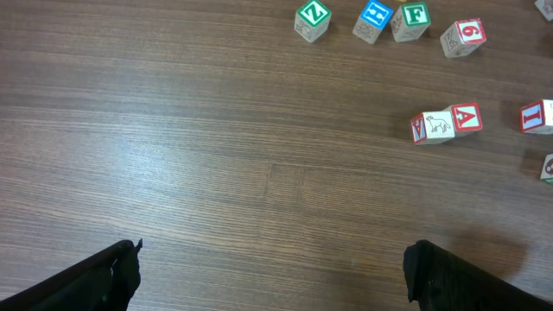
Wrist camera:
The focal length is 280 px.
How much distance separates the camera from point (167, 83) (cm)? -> Roughly 33.2 cm
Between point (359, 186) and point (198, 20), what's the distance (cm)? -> Roughly 28.1 cm
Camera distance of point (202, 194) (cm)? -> Roughly 30.6 cm
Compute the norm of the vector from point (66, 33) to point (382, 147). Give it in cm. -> Roughly 40.9 cm
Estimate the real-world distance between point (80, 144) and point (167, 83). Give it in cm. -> Roughly 12.0 cm
